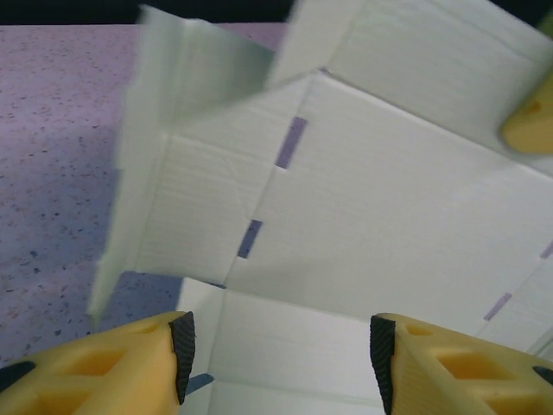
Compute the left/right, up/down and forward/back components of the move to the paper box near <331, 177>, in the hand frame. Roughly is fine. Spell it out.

Right by two centimetres, up by two centimetres and forward by six centimetres.

